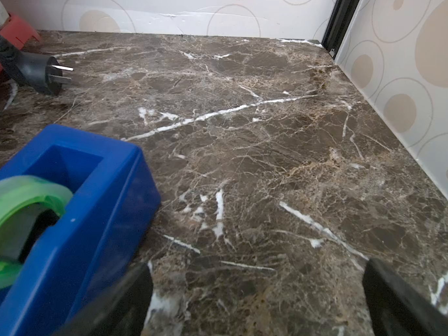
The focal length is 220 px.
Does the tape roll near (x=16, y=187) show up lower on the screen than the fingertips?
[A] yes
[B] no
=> B
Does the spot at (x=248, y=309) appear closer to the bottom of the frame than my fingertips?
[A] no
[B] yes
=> B
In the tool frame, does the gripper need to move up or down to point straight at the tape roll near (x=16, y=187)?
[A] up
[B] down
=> A
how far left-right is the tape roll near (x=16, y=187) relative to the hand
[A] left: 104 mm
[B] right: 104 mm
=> A
